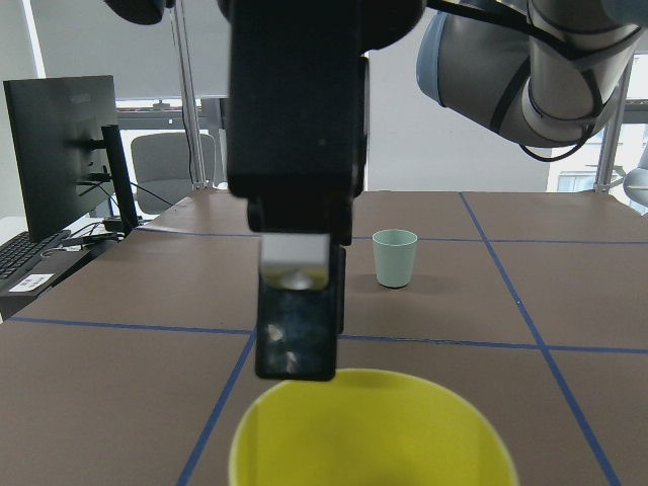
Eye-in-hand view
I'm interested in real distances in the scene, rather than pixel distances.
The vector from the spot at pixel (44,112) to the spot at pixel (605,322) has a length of 109.4 cm.
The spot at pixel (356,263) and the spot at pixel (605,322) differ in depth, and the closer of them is the spot at pixel (605,322).
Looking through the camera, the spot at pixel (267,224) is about 10.3 cm away.
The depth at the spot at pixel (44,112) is 95.7 cm.
